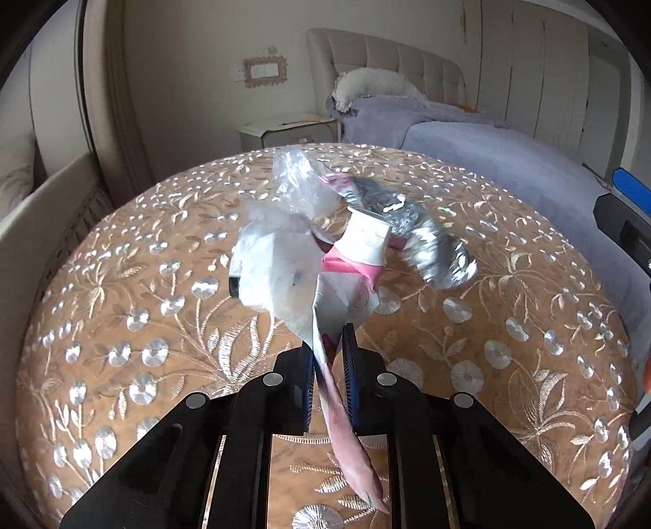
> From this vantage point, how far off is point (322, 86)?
About 47.4 inches
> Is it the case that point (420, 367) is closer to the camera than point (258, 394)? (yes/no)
No
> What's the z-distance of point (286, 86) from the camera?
About 47.9 inches
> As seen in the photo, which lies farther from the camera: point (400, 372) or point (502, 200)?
Point (502, 200)
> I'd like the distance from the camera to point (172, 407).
About 4.6 inches
